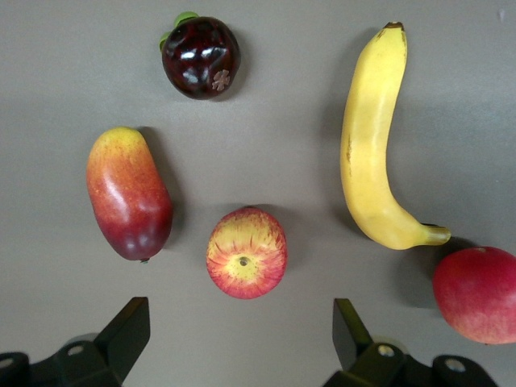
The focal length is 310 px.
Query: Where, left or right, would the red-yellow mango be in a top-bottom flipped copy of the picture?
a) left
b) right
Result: a)
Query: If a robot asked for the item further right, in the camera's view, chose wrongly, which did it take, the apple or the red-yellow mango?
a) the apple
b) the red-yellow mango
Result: b)
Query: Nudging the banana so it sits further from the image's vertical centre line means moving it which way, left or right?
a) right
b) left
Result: a)
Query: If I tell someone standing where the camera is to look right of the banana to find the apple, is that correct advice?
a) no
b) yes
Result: a)
